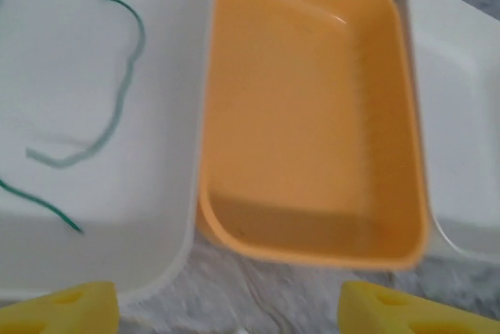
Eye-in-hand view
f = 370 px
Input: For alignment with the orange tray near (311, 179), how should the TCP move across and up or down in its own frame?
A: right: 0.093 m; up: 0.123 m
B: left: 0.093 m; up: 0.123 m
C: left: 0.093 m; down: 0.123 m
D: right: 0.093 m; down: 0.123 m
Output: D
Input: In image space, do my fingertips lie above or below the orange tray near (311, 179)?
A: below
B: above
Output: A
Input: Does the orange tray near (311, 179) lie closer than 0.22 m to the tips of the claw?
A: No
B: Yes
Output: A
